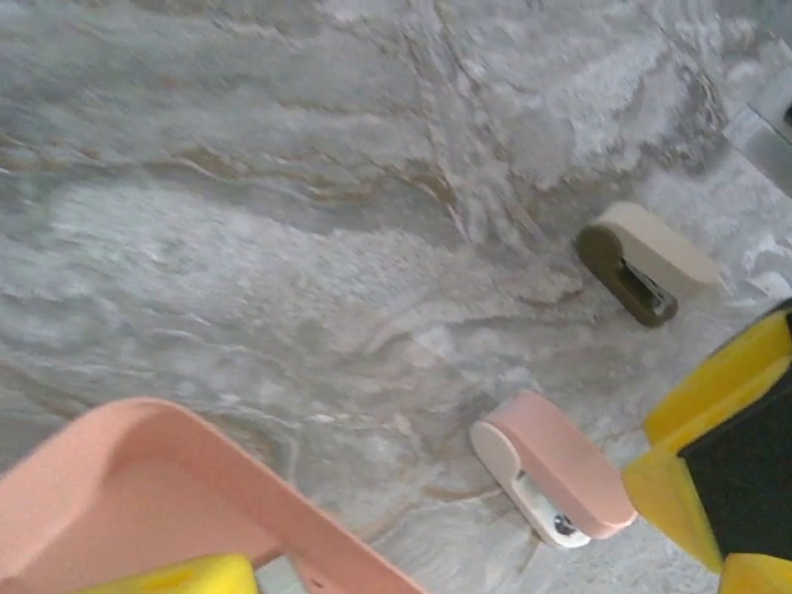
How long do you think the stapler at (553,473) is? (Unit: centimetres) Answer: roughly 6.1 cm
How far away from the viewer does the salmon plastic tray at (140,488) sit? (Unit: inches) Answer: roughly 7.6 in
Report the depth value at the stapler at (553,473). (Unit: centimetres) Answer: roughly 21.7 cm
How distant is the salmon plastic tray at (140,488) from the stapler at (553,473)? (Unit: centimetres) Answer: roughly 14.0 cm
